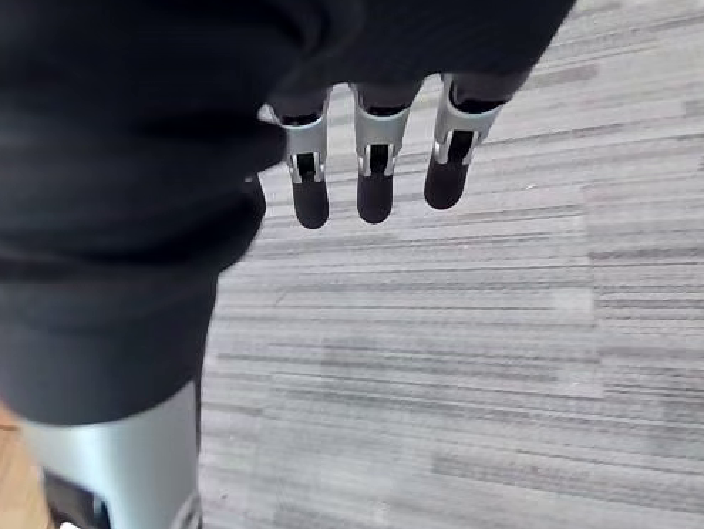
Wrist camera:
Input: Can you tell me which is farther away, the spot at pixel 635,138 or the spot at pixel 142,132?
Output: spot at pixel 635,138
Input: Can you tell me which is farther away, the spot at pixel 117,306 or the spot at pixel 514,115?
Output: spot at pixel 514,115
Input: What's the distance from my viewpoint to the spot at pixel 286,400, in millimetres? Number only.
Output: 693
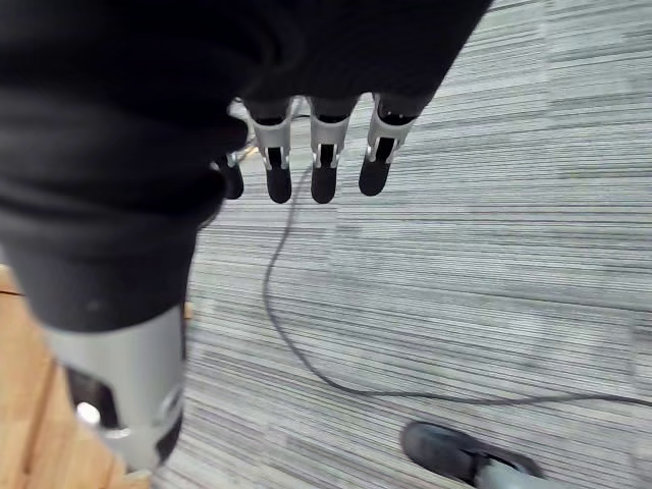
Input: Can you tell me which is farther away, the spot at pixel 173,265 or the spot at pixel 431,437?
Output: spot at pixel 431,437
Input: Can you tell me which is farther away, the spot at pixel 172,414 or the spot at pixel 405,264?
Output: spot at pixel 405,264
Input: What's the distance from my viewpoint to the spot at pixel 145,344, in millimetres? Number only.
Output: 68
